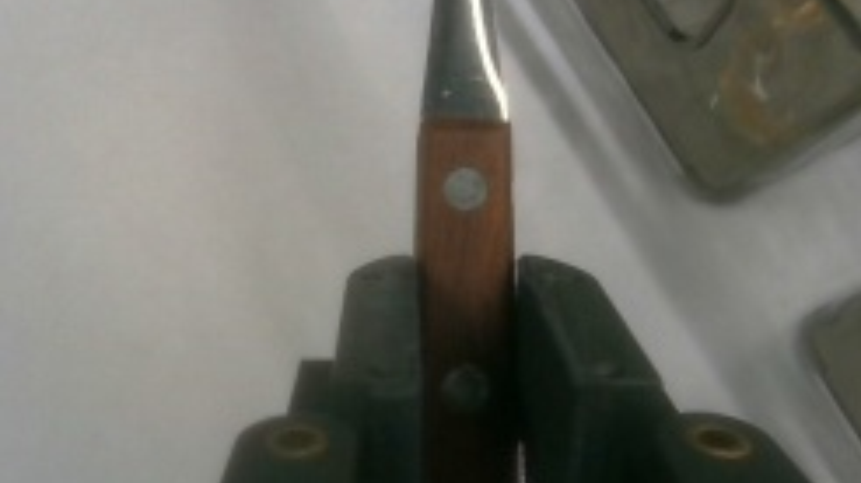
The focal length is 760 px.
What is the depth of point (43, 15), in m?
0.214
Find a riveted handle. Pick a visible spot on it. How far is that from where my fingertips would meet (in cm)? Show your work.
Where the fingertips would meet: at (458, 310), depth ≈ 11.2 cm
Riveted handle: at (463, 281), depth ≈ 8.7 cm
Forward = object depth - fingertip depth = 8.7 - 11.2 = -2.5 cm
Right of the fingertips ≈ -0.1 cm
Down from the fingertips ≈ -0.5 cm
Total distance = sqrt(forward^2 + right^2 + down^2) = sqrt((-2.5)^2 + (-0.1)^2 + (-0.5)^2) = 2.6 cm
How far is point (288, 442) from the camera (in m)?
0.068
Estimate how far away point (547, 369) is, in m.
0.077
